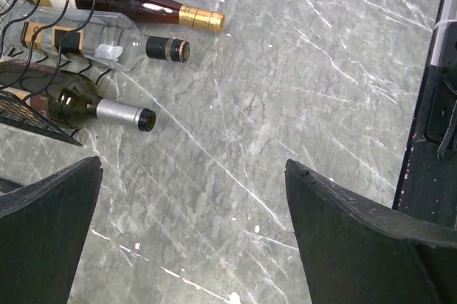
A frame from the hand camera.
Picture this frame reflected across its horizontal center line. On which side of the bottle at (69,104), left or right, does the gold cap at (196,18) land?
Answer:
right
Would the gold cap at (196,18) have a smaller row number than the bottle at (69,104) in an image array where row 0 is the top?
Answer:
yes
If the gripper slid straight sideways into the bottle at (69,104), which side of the bottle at (69,104), as the camera sees it, would not take the hit, left or right?
Answer:
left
If you swept your eyes down from the top edge of the picture, which of the bottle at (69,104) or the gold cap at (196,18) would you come to first?
Answer:
the gold cap
